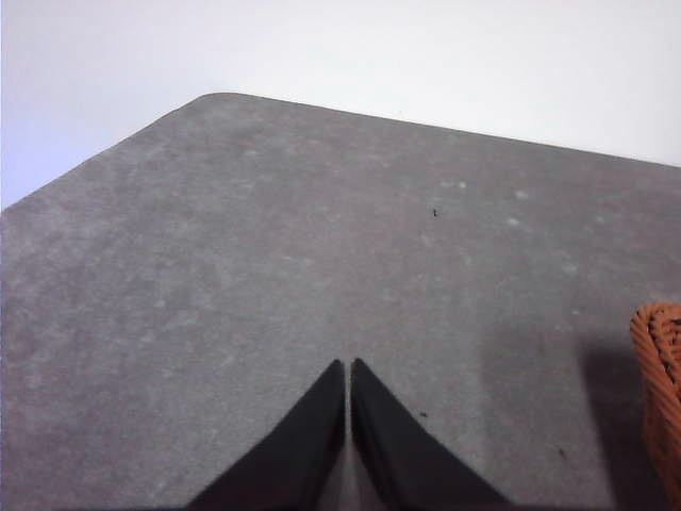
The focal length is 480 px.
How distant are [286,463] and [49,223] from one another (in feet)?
1.272

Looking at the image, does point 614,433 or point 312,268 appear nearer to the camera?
point 614,433

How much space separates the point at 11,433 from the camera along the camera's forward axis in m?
0.230

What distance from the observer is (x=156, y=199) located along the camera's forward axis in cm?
43.7

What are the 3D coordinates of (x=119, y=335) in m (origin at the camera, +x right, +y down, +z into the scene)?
(-0.141, 0.049, 0.293)

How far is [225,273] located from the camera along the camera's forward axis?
0.359 metres

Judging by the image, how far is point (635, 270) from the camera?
17.20 inches

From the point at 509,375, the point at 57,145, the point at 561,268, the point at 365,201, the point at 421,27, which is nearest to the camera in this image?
the point at 509,375

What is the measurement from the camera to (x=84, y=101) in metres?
0.774

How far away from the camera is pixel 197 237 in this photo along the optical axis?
15.48 inches

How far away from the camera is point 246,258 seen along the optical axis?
378mm

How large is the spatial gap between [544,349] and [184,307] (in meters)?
0.244

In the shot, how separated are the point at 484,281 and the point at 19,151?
838 mm

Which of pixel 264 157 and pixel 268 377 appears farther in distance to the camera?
pixel 264 157

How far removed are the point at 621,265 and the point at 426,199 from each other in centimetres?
19.3

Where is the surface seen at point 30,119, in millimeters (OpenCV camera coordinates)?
(-535, -223, 801)

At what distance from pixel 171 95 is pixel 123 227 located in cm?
43.7

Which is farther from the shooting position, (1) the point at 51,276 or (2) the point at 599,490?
(1) the point at 51,276

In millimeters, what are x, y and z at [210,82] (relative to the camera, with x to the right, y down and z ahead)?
(-219, -262, 737)

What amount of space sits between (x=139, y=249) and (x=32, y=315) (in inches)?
3.55

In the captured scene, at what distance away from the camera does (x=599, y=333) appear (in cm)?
35.3

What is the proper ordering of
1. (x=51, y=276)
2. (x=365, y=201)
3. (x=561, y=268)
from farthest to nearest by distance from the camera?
(x=365, y=201) → (x=561, y=268) → (x=51, y=276)

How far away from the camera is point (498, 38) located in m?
0.650
